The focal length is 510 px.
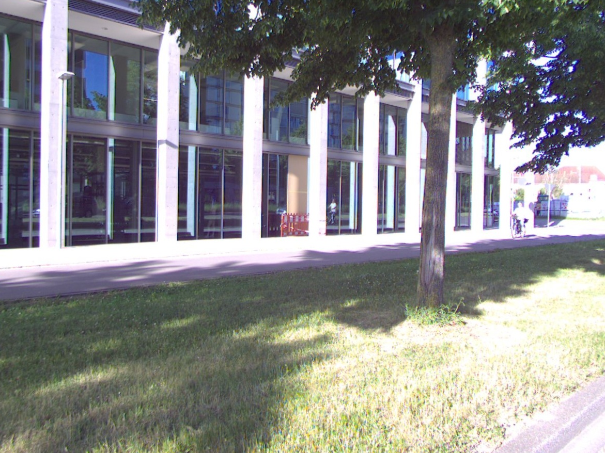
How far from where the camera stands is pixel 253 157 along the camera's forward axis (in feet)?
61.0

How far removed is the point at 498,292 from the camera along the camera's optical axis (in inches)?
350

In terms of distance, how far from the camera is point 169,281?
9133 mm

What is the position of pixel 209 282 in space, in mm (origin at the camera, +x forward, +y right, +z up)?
(9372, -1727, -998)

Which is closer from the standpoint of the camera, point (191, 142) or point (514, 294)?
point (514, 294)

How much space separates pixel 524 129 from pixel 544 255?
3.52 metres

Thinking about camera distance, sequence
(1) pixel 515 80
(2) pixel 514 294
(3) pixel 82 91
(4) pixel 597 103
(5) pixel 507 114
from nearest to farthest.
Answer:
1. (2) pixel 514 294
2. (4) pixel 597 103
3. (1) pixel 515 80
4. (5) pixel 507 114
5. (3) pixel 82 91

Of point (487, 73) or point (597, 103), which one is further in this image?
point (487, 73)

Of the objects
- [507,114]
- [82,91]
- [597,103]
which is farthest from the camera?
[82,91]

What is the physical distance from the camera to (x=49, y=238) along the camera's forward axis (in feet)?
43.2

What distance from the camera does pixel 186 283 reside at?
29.4 feet

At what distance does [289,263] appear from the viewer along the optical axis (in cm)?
1211

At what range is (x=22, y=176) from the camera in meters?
15.8

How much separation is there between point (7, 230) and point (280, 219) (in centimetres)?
1137

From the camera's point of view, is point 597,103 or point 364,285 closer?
point 364,285

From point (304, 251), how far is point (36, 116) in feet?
29.1

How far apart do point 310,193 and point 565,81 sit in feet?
33.0

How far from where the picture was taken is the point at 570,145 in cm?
1486

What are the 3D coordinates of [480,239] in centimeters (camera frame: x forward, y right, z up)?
(2301, 745, -48)

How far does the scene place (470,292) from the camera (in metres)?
8.74

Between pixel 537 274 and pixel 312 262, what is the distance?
4.62 m

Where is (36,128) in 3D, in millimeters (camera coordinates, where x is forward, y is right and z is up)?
(14530, -8045, 2840)

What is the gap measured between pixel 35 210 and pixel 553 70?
1520 cm
